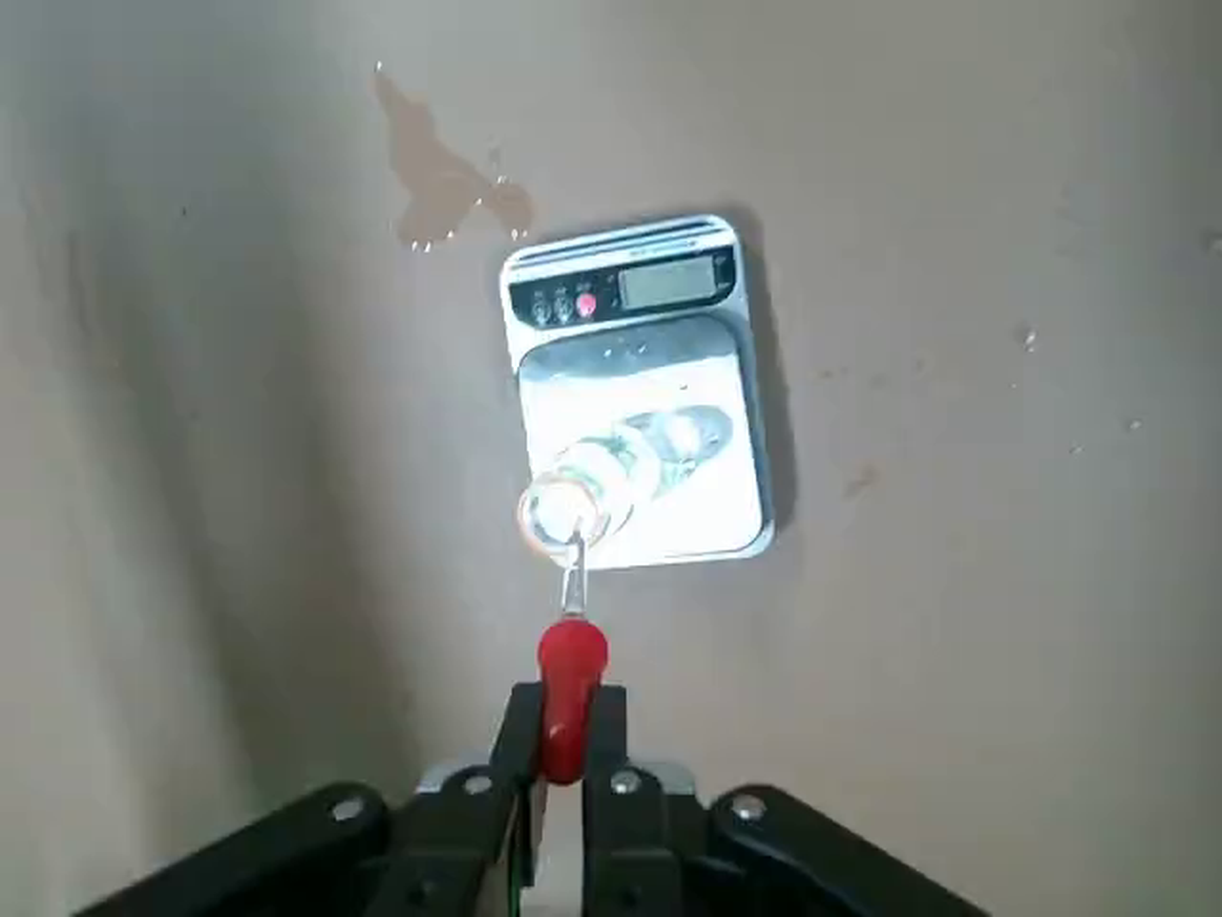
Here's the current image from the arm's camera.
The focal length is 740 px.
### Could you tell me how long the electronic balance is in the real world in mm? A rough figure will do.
About 205 millimeters.

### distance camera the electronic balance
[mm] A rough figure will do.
441 millimeters.

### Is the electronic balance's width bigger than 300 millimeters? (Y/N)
N

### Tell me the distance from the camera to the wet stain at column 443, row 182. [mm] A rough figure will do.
Looks like 472 millimeters.

